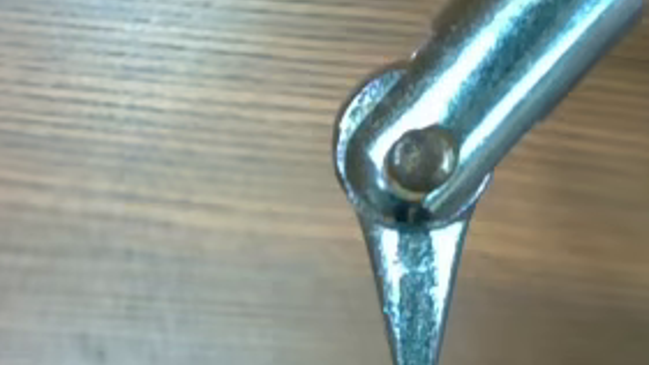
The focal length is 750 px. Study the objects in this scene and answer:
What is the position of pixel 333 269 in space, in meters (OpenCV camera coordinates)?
(0.002, 0.019, 0.162)

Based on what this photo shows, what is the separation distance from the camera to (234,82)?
0.515 ft

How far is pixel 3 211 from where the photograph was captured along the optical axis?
171mm

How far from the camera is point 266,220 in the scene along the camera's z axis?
0.533 ft

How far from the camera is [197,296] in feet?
0.55

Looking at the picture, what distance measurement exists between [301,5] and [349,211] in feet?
0.14

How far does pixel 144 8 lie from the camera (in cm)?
15.7

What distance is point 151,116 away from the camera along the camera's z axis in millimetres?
161

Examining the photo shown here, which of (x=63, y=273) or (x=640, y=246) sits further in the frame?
(x=63, y=273)

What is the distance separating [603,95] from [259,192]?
74 mm

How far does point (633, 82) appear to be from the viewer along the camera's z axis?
14.4 cm

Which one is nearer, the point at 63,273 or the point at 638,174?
the point at 638,174

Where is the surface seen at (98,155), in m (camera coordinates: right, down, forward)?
(-0.047, -0.006, 0.165)

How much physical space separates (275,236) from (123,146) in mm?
37

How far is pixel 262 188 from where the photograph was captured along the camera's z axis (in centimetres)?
16.1

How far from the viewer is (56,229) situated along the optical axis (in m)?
0.17

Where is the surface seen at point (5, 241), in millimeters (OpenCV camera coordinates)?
(-68, 13, 173)

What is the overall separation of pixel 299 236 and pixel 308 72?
35 mm

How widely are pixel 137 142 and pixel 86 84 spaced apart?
1.5 cm
